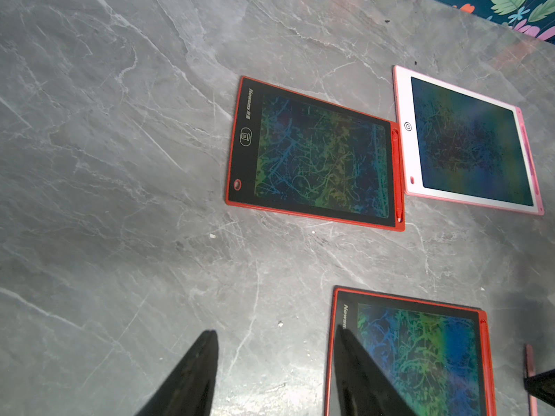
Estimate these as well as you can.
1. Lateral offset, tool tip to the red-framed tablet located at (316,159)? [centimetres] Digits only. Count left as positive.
-3.9
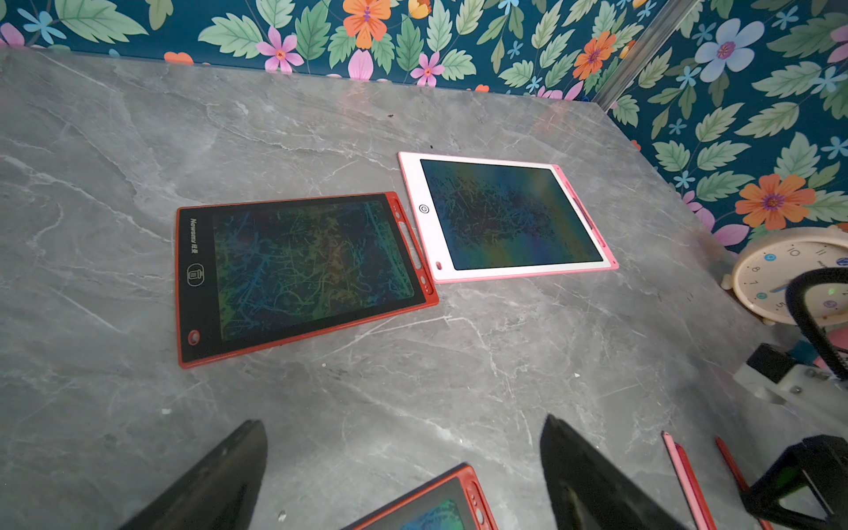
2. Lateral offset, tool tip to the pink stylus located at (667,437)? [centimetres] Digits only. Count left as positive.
-25.6
